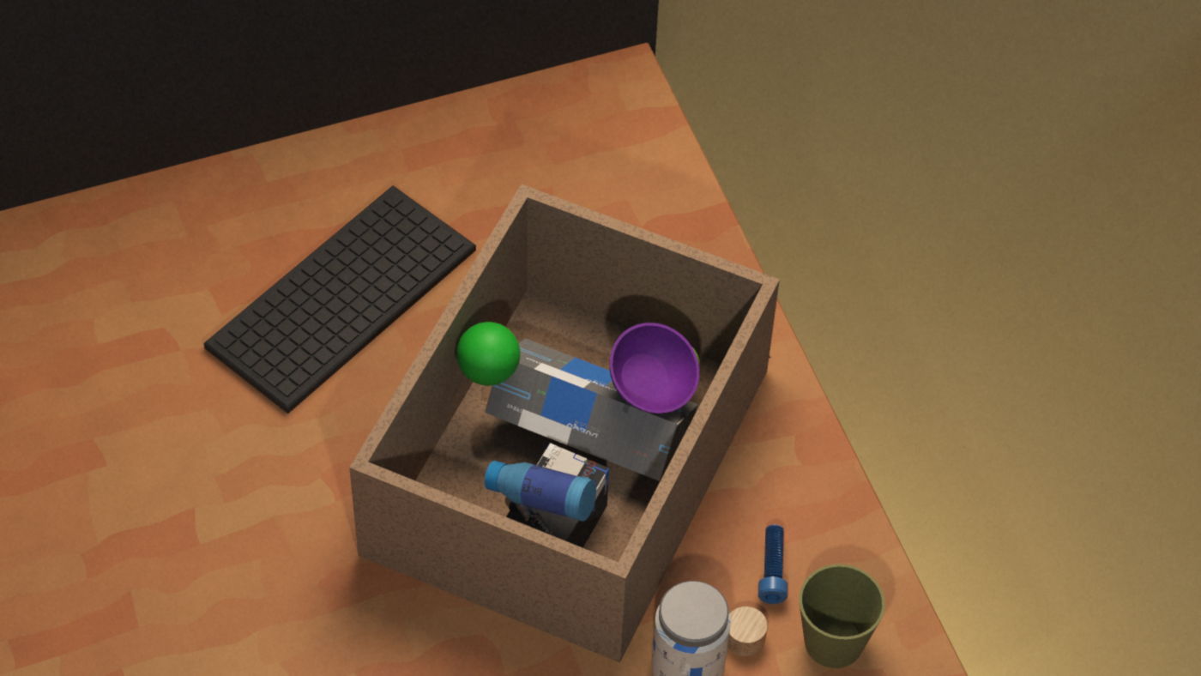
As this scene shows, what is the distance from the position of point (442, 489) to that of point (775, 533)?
357 millimetres

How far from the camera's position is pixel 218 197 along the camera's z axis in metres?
2.98

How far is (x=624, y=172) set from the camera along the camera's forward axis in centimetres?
301.7

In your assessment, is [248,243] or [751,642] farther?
[248,243]

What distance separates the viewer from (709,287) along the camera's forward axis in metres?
2.76

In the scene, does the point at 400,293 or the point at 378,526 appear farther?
the point at 400,293

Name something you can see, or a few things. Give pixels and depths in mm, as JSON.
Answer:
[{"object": "bolt", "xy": [773, 568], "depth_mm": 2684}, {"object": "bottle", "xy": [543, 488], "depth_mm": 2580}]

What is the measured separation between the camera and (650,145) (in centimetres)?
304.2

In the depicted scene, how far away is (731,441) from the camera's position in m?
2.80

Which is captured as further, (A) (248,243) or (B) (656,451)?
(A) (248,243)

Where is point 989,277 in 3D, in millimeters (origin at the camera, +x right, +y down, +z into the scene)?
(566, -88, 3763)

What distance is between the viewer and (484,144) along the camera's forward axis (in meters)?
3.04

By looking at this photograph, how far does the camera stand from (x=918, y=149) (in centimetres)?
390.1

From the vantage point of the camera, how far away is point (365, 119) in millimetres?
3054

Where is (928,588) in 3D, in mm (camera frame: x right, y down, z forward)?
(438, 335, 3457)

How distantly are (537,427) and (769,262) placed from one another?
42.96 inches

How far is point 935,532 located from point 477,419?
3.056ft

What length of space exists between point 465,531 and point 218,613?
291 millimetres
